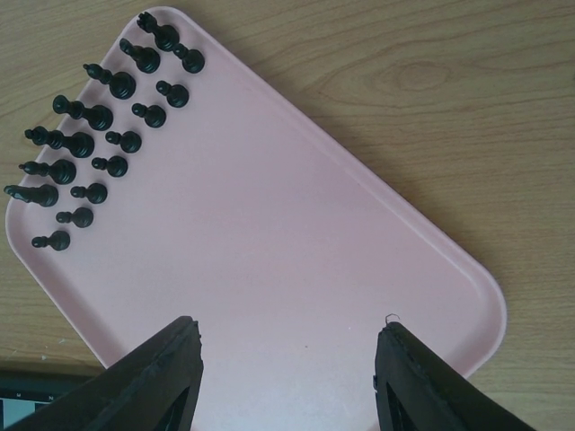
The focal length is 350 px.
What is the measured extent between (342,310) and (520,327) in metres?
0.097

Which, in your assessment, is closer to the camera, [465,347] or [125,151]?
[465,347]

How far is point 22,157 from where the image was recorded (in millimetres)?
287

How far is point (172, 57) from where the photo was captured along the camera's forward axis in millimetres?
246

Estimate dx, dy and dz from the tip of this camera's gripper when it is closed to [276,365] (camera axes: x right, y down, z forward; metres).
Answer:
(-0.009, 0.063, 0.131)

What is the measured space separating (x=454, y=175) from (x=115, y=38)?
259 millimetres

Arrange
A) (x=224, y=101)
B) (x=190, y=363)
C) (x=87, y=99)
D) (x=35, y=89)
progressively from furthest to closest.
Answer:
(x=35, y=89)
(x=87, y=99)
(x=224, y=101)
(x=190, y=363)

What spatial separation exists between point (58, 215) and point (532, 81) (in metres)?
0.308

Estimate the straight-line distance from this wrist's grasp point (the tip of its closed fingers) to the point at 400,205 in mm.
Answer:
126

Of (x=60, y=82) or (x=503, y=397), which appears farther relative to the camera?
(x=60, y=82)

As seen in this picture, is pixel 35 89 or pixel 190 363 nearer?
pixel 190 363

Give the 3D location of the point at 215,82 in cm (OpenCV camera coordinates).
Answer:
(-4.9, -9.0, 23.7)

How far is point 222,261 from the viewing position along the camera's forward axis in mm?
236

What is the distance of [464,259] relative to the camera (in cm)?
18.8

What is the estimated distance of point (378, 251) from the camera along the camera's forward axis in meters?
0.209

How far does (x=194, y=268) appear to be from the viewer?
0.242 meters

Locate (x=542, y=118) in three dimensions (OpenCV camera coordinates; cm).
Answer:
(13.7, -5.2, 18.8)

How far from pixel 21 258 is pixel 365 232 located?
10.20 inches

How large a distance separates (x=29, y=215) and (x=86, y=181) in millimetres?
62

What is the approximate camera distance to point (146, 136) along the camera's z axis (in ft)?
0.825

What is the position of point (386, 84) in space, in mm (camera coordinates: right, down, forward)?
(59, -78, 210)

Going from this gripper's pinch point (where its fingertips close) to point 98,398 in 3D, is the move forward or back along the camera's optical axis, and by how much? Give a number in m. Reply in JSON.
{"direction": "back", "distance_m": 0.040}

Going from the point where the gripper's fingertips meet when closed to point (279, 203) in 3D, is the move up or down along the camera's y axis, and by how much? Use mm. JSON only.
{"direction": "up", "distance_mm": 41}

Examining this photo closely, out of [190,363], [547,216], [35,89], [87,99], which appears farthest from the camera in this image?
[35,89]

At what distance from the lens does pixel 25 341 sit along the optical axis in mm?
285

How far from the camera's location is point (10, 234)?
272 mm

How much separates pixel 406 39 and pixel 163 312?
238mm
